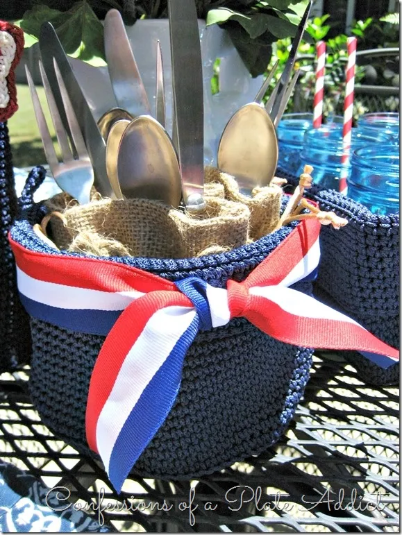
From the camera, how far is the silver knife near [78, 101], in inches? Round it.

17 inches.

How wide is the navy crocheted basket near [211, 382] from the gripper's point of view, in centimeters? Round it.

14 centimeters.

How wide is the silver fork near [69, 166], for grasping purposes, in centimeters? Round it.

2 centimeters.

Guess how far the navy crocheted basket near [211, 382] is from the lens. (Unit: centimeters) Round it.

39 centimeters.

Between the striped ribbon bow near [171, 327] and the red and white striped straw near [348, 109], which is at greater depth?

The red and white striped straw.

